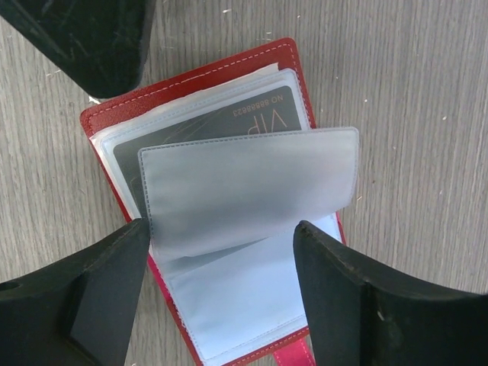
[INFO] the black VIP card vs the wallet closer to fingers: the wallet
